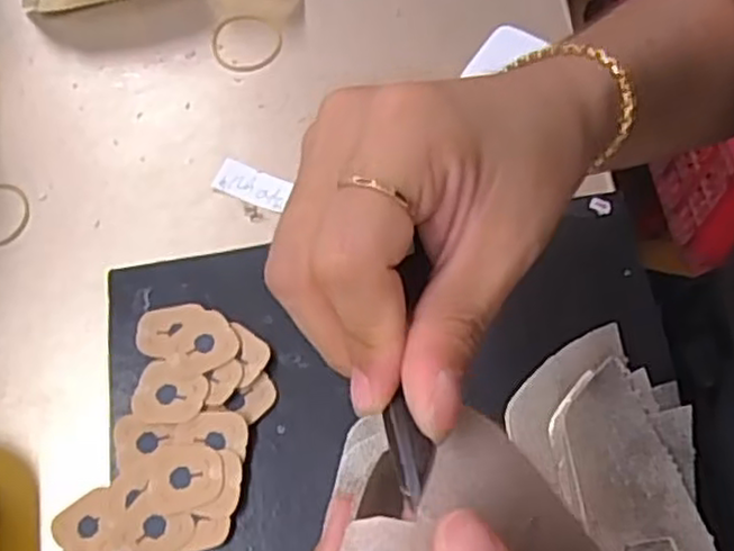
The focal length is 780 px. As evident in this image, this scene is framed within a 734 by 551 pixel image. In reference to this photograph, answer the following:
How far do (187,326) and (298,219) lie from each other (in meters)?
0.25

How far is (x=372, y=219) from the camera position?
7.09 inches

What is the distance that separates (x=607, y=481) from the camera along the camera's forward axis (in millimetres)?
373

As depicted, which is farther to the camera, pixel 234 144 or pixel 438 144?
pixel 234 144

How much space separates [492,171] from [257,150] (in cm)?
32.6

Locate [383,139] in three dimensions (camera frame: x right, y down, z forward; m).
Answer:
(0.004, -0.032, 0.185)

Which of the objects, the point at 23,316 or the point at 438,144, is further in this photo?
the point at 23,316

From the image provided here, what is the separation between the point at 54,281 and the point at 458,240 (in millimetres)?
347

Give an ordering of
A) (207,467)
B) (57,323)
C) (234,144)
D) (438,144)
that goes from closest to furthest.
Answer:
(438,144) → (207,467) → (57,323) → (234,144)

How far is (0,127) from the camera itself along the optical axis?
1.699ft

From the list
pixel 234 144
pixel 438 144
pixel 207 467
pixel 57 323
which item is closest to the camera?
pixel 438 144

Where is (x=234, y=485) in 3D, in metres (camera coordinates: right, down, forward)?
(-0.068, 0.107, 0.391)

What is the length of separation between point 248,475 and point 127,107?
0.873ft

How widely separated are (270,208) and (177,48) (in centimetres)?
14.2

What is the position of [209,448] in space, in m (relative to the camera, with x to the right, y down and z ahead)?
(-0.082, 0.090, 0.399)

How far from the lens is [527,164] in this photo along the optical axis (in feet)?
0.68

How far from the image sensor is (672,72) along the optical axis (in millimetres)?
302

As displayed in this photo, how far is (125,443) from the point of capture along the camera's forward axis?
40.5cm

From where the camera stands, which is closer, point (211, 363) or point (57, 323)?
point (211, 363)

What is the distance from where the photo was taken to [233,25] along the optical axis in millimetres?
546

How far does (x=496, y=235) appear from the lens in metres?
0.20

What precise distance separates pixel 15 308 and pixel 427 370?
1.187ft

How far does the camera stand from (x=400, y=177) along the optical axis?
18.4 cm
